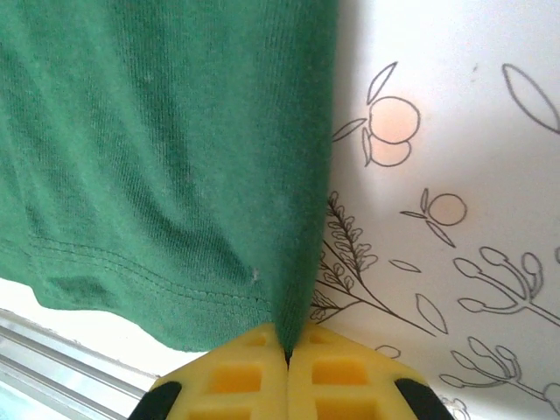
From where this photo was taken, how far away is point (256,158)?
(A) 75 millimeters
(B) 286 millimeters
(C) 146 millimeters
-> (A) 75 millimeters
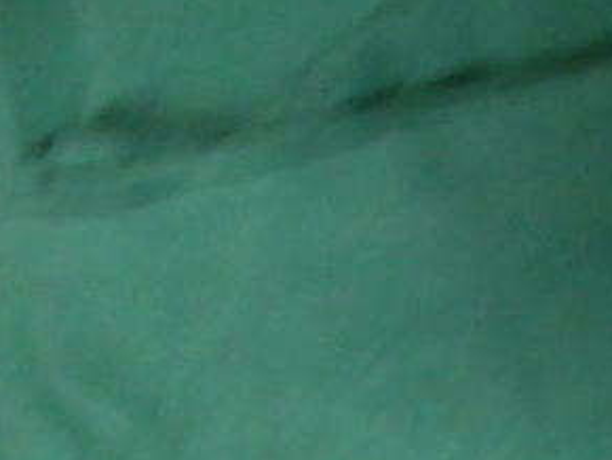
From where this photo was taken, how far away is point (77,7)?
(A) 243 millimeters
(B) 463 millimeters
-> (A) 243 millimeters
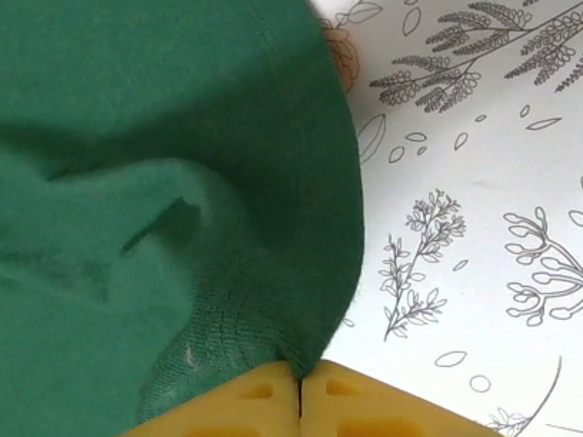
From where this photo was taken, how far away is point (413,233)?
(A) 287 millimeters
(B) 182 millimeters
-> (B) 182 millimeters
